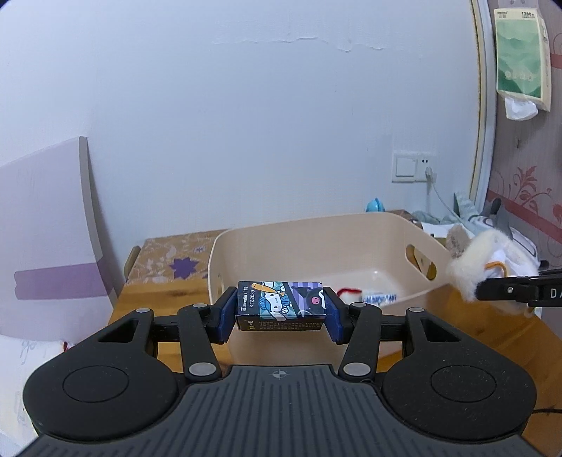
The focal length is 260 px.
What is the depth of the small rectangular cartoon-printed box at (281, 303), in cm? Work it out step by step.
Physical span ≈ 2.7 cm
Edges: (281, 281), (281, 330)
Span in pixels = 330 − 281 = 49 px
Distance = focal length × physical span ÷ span in pixels = 260 × 2.7 ÷ 49 = 14.3 cm
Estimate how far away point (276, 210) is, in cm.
66.2
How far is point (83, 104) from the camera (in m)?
0.436
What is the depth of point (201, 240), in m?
0.602
